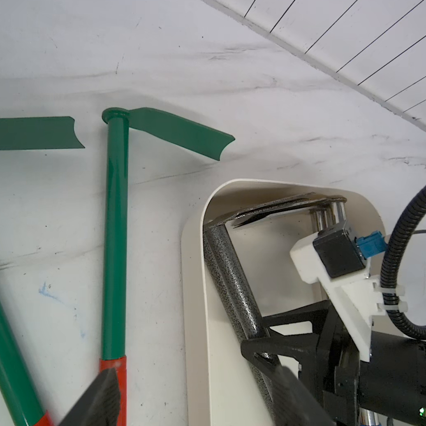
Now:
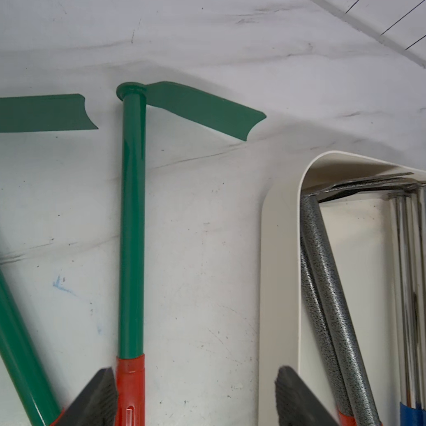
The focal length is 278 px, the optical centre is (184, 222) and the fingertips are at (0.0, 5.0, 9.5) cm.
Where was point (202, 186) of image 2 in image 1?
[180, 200]
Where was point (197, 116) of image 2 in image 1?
[174, 138]
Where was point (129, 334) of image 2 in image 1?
[112, 336]
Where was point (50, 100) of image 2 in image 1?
[42, 121]
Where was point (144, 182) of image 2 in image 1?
[127, 196]
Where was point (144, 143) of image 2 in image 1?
[127, 161]
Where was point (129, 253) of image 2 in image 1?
[113, 261]
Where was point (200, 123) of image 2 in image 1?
[177, 144]
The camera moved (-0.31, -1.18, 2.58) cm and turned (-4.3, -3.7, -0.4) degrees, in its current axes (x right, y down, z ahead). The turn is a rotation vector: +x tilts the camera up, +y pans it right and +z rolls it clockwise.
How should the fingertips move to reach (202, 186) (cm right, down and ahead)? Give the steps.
Same point in image 1: (180, 200)
Lens distortion: small
Corrected for the turn = (180, 200) rotated by (4.3, 3.7, 0.4) degrees = (198, 179)
Disparity in y = 179 - 186 = -7 px, too small to triangulate
Depth: about 29.7 cm
Right of the camera: about 2.0 cm
Down from the camera: about -3.7 cm
From the fingertips = (right, down, depth) - fingertips = (2.0, -3.7, 29.7) - (0.0, 5.0, 9.5) = (2.0, -8.7, 20.2) cm
Between the fingers? no
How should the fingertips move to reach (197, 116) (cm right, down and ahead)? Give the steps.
Same point in image 1: (174, 138)
Lens distortion: small
Corrected for the turn = (174, 138) rotated by (4.3, 3.7, 0.4) degrees = (193, 115)
Disparity in x = 193 - 197 = -4 px, too small to triangulate
Depth: about 29.7 cm
Right of the camera: about 1.5 cm
Down from the camera: about -10.7 cm
From the fingertips = (right, down, depth) - fingertips = (1.5, -10.7, 29.7) - (0.0, 5.0, 9.5) = (1.5, -15.7, 20.2) cm
Between the fingers? no
